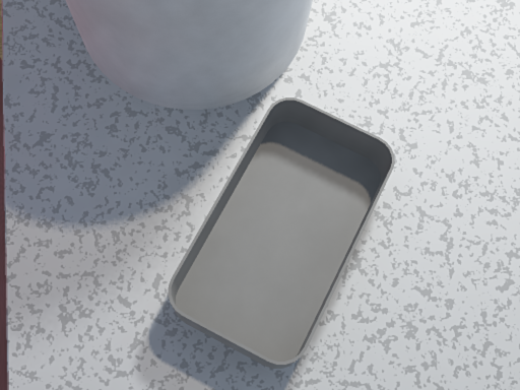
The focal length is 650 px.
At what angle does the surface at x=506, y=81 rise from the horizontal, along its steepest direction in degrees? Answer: Approximately 0°
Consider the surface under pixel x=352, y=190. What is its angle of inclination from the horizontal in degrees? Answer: Approximately 0°
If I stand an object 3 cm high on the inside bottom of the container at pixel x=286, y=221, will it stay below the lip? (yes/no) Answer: Yes
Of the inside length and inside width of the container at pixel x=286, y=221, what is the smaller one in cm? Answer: Approximately 13 cm
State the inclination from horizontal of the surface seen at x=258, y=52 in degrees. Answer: Approximately 89°
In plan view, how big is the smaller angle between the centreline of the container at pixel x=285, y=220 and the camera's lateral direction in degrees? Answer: Approximately 63°
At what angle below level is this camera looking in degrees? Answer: Approximately 71°
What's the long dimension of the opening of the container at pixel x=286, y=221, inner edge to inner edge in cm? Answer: Approximately 23 cm
